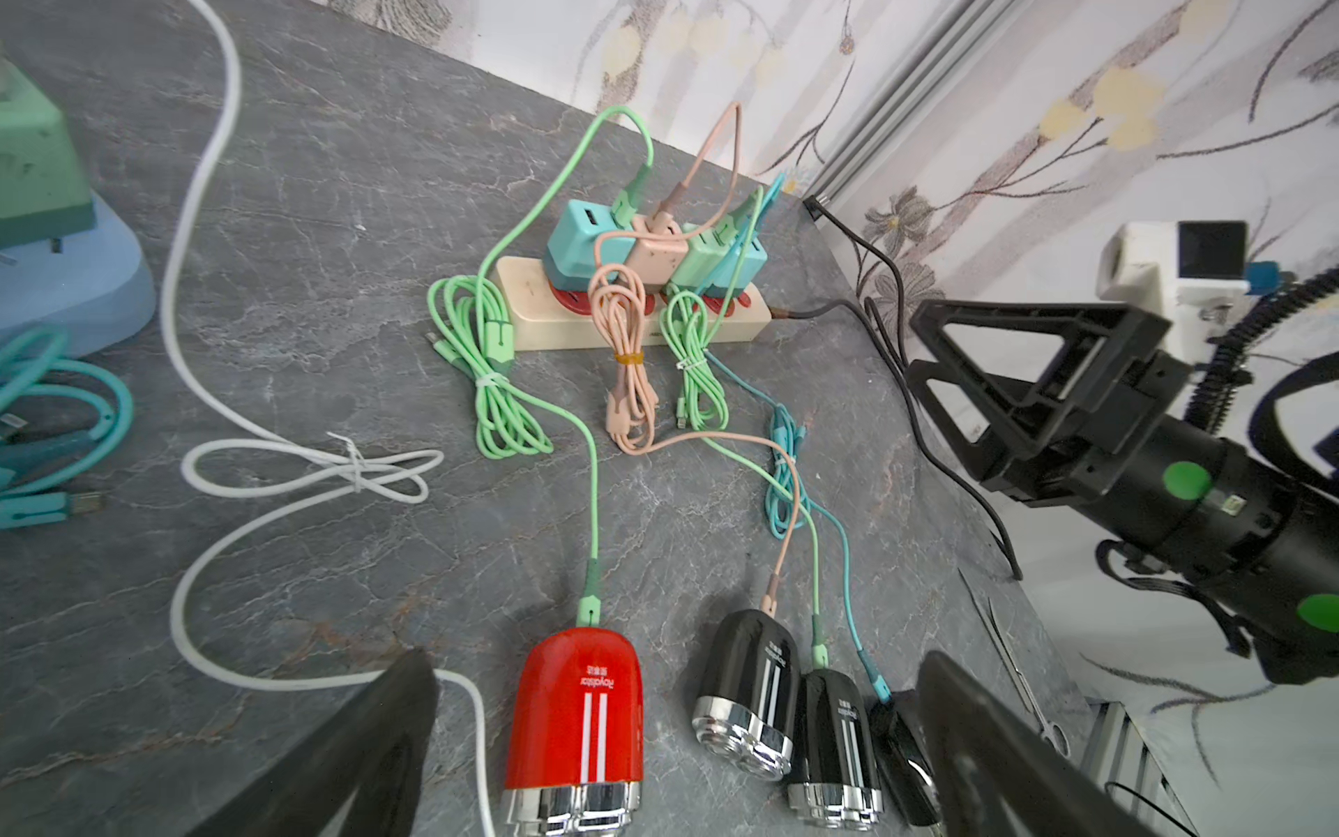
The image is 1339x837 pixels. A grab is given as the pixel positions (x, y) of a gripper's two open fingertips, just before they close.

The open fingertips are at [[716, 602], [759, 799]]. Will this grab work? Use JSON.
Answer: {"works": true}

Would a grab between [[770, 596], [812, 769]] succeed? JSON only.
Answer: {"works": false, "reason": "slips"}

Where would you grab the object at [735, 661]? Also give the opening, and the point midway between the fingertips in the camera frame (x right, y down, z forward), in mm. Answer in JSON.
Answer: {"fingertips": [[718, 603], [759, 796]], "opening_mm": 87, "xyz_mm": [31, 142, 255]}

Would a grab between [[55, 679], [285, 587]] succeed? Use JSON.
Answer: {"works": true}

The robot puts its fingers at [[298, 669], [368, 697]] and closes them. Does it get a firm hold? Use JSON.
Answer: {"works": false, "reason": "finger_hits_object"}

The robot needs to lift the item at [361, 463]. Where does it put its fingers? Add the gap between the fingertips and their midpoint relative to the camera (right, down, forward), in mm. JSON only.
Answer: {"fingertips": [[319, 546], [361, 425]], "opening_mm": 52, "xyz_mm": [-140, 27, 194]}

